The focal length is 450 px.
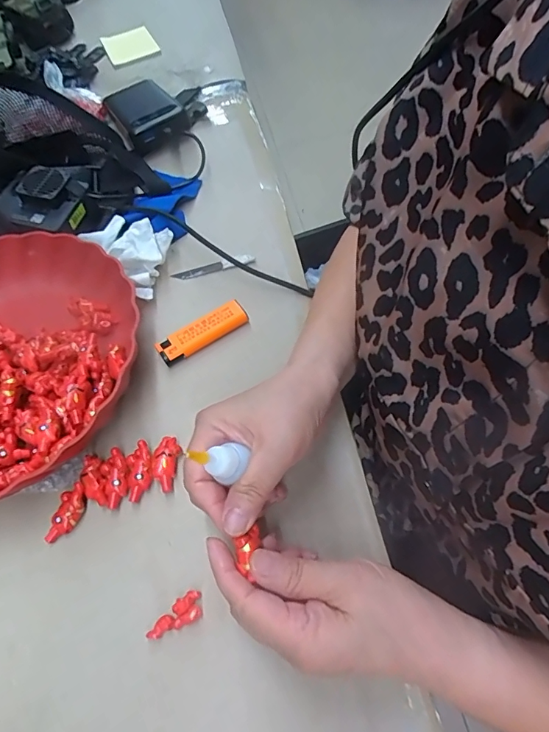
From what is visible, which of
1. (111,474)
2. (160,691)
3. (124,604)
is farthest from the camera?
(111,474)

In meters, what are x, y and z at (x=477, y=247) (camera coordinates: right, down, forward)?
(0.096, -0.056, 0.212)

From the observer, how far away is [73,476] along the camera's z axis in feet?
1.117

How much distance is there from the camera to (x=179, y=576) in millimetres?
296

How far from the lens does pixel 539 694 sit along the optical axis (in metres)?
0.217

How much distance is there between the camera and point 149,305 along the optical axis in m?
0.419

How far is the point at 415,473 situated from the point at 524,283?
125 millimetres

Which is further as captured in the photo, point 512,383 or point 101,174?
point 101,174

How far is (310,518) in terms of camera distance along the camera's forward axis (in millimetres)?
305

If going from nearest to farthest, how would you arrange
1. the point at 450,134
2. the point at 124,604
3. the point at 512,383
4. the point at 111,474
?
the point at 512,383 < the point at 450,134 < the point at 124,604 < the point at 111,474

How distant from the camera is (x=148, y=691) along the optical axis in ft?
0.871

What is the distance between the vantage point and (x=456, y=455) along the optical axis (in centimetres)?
22.5

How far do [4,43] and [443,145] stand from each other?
0.763 meters

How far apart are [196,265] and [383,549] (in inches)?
11.79

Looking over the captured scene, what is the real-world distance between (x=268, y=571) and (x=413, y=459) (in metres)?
0.102

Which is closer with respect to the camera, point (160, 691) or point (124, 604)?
point (160, 691)

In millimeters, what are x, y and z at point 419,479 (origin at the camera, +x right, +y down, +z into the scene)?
(85, 66, 260)

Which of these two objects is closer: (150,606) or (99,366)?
(150,606)

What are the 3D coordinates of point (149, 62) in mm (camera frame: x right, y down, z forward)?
(-199, -481, 706)

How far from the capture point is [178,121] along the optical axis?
518mm

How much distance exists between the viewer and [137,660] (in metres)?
0.276

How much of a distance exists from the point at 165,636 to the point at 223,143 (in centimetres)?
48.8

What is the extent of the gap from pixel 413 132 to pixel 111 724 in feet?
1.269
